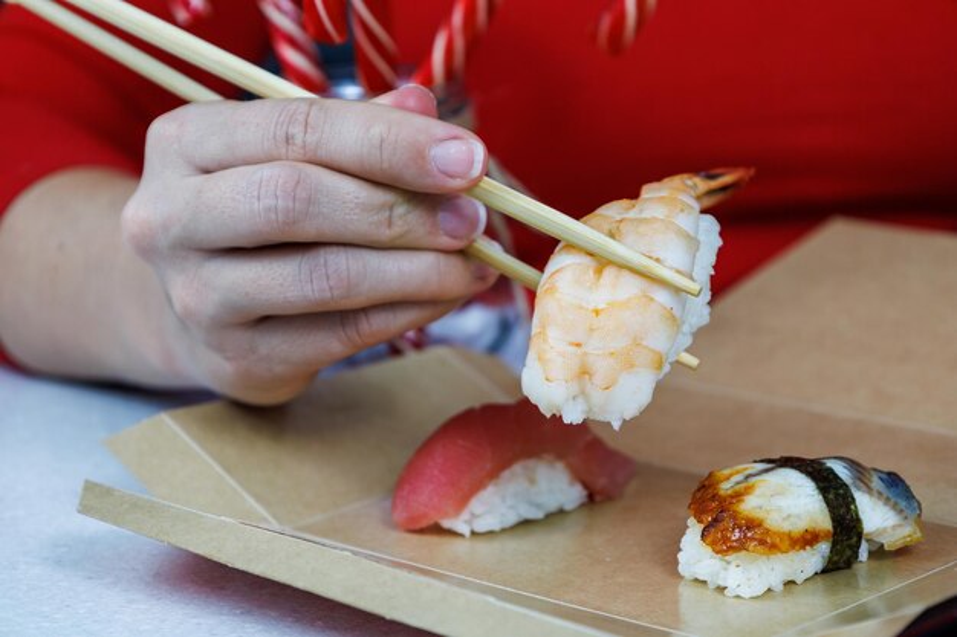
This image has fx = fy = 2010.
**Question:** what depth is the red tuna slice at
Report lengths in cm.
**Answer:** approximately 50.5 cm

